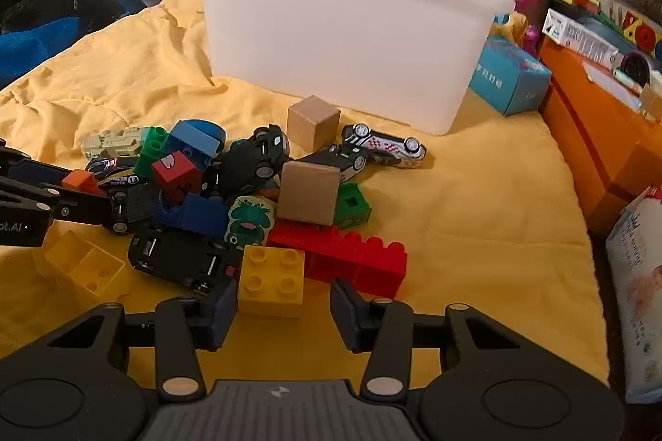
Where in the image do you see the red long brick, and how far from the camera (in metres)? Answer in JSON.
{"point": [345, 259], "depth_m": 0.17}

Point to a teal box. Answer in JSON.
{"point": [508, 75]}

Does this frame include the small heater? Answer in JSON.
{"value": false}

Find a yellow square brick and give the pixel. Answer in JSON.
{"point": [273, 280]}

